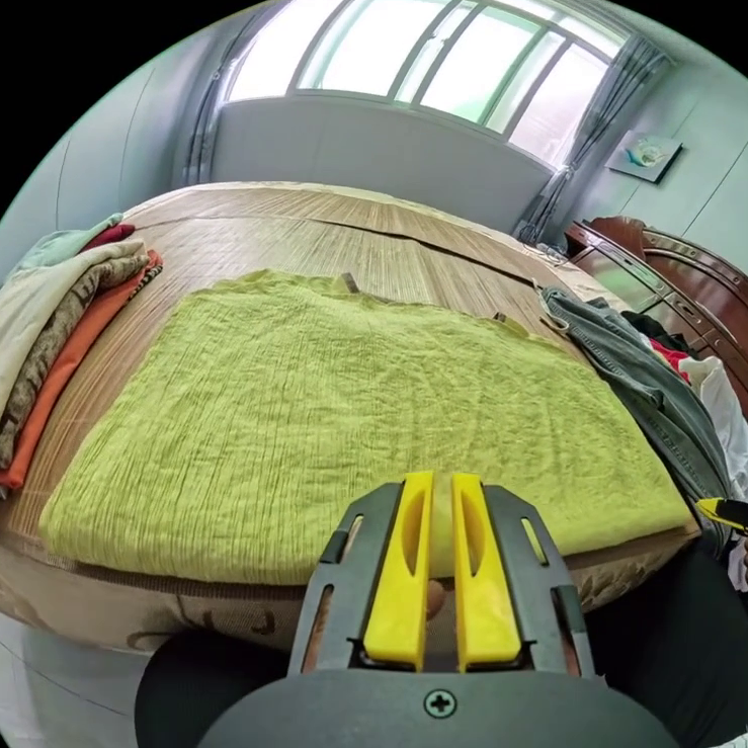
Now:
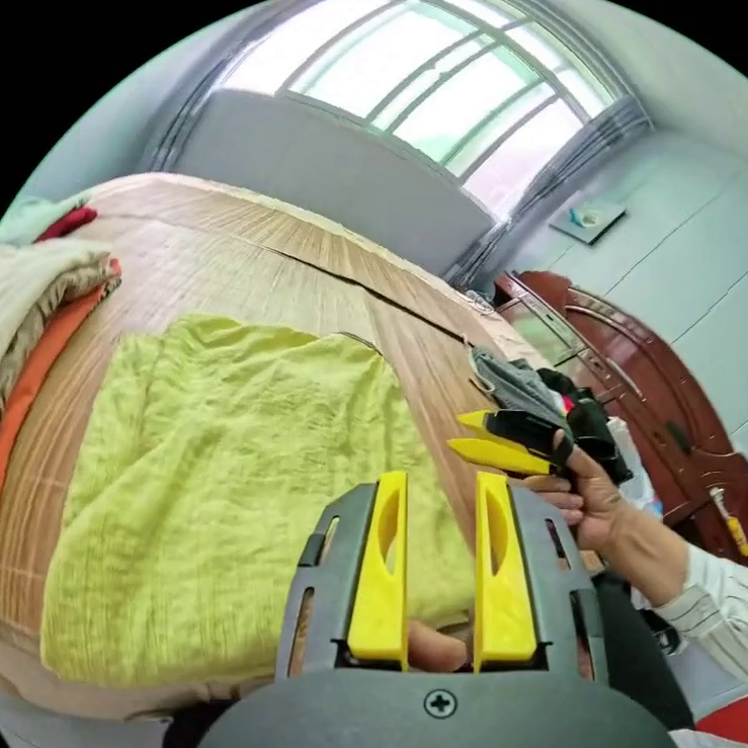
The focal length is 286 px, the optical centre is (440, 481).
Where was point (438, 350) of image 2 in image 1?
[503, 292]
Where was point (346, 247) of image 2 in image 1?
[397, 211]
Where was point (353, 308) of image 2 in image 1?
[403, 258]
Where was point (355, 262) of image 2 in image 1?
[407, 222]
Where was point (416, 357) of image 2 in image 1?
[476, 299]
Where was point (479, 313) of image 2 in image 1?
[552, 264]
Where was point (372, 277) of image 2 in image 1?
[426, 233]
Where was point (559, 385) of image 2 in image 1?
[645, 326]
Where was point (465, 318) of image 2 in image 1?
[535, 266]
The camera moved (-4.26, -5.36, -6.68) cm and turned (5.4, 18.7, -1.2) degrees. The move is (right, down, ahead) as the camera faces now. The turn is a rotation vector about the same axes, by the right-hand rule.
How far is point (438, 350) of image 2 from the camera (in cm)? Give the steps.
Match in image 1: (503, 292)
Lens distortion: too large to triangulate
Depth by eye ≈ 76.8 cm
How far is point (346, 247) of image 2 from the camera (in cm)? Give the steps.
Match in image 1: (397, 211)
Lens distortion: too large to triangulate
Depth by eye ≈ 92.8 cm
